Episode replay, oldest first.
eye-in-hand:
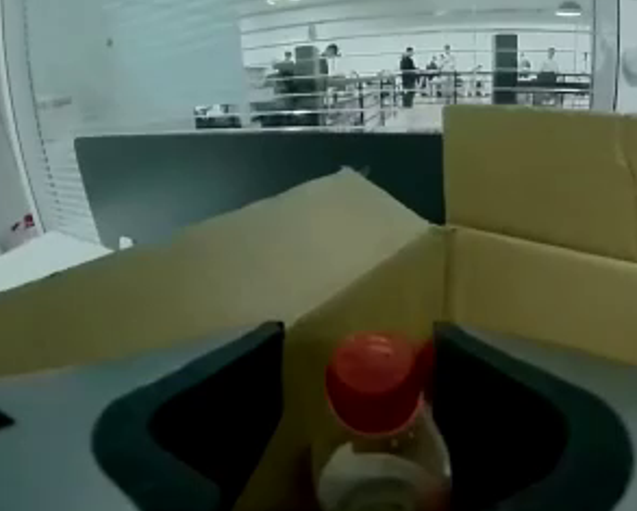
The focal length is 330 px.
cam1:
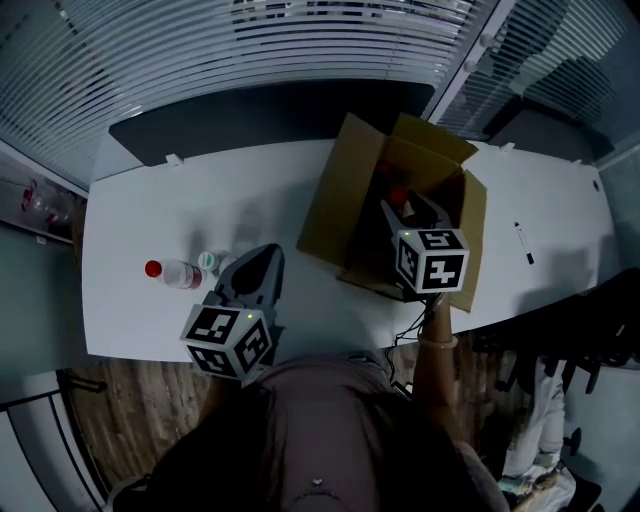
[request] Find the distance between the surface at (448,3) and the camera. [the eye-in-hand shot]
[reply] ~27.8 cm
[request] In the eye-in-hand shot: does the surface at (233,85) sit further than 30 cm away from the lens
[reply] Yes
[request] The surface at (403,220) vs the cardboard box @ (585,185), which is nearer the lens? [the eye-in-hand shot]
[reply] The cardboard box @ (585,185)
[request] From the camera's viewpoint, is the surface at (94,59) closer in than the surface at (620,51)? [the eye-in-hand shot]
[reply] No
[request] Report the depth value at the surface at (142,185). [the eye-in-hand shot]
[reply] ~51.4 cm
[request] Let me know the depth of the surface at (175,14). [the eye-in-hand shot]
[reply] ~41.4 cm
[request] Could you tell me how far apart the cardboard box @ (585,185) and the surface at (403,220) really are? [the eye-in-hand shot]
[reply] ~12.5 cm
